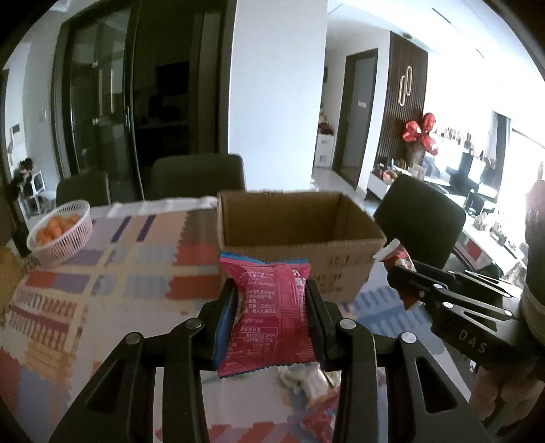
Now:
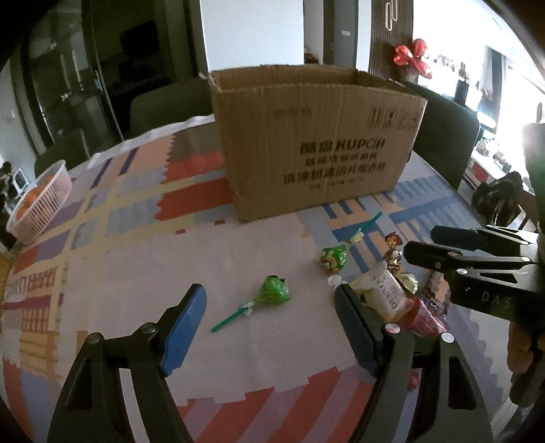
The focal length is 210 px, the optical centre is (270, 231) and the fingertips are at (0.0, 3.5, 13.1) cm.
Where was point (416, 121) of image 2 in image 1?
[372, 257]
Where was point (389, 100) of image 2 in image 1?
[346, 249]
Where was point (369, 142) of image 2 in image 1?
[327, 276]
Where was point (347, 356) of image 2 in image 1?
[281, 416]
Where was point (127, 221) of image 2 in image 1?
[142, 290]
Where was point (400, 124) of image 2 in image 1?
[356, 262]
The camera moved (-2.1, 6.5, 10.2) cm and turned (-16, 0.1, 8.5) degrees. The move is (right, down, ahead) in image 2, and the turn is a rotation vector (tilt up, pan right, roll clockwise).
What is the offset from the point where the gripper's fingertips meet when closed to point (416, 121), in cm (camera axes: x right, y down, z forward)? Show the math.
In image 1: (372, 257)
Lens distortion: too large to triangulate
Depth by eye: about 17.5 cm
Right of the camera: about 17.1 cm
Down from the camera: about -12.9 cm
From the fingertips = (right, down, depth) - fingertips = (17.1, -12.9, 17.5) - (0.0, 3.5, 13.1) = (17.1, -16.4, 4.4) cm
Between the fingers? no
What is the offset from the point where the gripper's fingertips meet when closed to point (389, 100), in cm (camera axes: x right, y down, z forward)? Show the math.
In image 1: (346, 249)
Lens distortion: too large to triangulate
Depth by eye: about 15.0 cm
Right of the camera: about 11.6 cm
Down from the camera: about -12.8 cm
From the fingertips = (right, down, depth) - fingertips = (11.6, -12.8, 15.0) - (0.0, 3.5, 13.1) = (11.6, -16.3, 1.9) cm
Between the fingers? no
